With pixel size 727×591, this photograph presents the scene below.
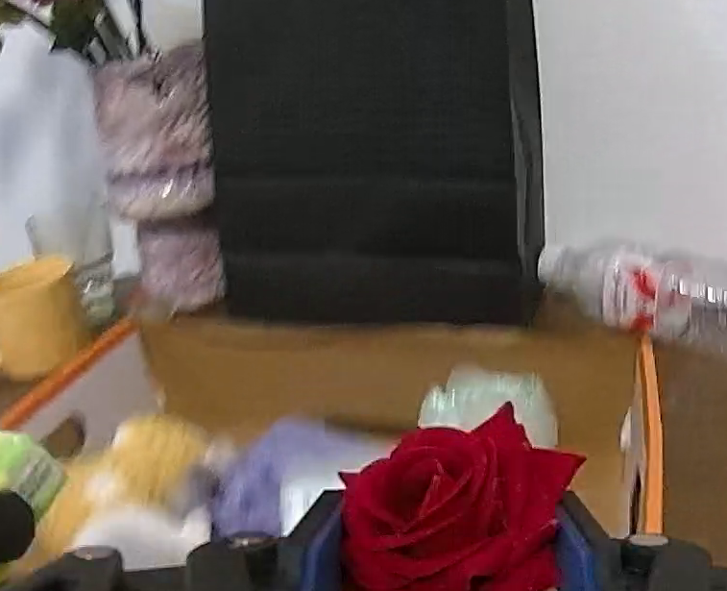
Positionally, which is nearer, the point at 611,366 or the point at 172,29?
the point at 611,366

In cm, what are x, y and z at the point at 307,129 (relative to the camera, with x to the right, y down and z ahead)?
(-4.4, -12.7, 53.9)

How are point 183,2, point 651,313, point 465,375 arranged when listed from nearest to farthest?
point 465,375, point 651,313, point 183,2

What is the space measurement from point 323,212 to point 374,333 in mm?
172

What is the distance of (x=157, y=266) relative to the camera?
2.171ft

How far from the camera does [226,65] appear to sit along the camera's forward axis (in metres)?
0.546

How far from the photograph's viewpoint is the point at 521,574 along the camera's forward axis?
123 mm

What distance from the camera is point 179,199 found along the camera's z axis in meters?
0.617

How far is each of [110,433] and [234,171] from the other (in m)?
0.239

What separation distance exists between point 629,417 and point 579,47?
31.7 cm

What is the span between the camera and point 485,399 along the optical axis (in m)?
0.357

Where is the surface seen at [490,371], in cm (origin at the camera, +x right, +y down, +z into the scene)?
(7.1, 4.3, 39.6)

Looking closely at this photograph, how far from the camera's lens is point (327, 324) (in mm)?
586

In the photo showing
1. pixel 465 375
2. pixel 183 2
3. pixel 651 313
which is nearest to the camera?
pixel 465 375

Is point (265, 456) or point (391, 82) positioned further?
point (391, 82)

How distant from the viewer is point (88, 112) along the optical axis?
78.2 cm

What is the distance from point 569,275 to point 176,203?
344mm

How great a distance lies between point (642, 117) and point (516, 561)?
50.1 centimetres

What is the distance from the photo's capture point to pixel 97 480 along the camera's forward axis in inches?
12.60

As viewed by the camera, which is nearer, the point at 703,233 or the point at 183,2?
the point at 703,233

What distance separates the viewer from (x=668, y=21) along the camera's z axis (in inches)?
19.67

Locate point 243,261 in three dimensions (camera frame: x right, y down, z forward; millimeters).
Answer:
(-101, -29, 597)

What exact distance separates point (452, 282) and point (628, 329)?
139 millimetres
